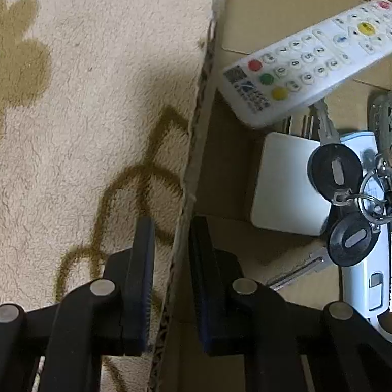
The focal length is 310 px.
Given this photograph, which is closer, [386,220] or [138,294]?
[138,294]

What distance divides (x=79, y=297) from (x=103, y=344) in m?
0.014

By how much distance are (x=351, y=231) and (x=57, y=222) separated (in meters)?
0.165

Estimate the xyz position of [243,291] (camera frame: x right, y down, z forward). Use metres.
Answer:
(0.013, 0.026, 0.081)

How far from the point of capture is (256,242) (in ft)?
0.570

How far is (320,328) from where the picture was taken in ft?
0.242

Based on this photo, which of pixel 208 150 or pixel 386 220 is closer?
pixel 386 220

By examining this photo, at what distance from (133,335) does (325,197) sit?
11.5 centimetres

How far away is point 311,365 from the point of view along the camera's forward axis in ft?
0.236

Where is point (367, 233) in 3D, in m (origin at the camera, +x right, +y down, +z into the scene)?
(0.091, 0.023, 0.148)

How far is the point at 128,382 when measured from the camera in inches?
7.19

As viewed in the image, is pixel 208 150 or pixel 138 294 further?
pixel 208 150

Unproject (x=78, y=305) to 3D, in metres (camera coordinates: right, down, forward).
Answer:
(-0.029, 0.029, 0.072)

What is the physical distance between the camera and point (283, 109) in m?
0.153

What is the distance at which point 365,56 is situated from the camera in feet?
0.493

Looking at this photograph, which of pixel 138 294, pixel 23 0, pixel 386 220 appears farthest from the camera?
pixel 23 0

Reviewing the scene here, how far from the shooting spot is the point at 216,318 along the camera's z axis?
0.247 feet

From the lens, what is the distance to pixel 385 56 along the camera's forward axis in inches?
5.88

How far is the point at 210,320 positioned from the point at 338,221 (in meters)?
0.103

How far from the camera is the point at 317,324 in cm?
7.6

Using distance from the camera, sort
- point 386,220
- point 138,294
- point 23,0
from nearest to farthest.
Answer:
point 138,294
point 386,220
point 23,0

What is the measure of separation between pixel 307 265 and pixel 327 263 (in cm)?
1.1

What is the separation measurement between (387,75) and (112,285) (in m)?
0.206
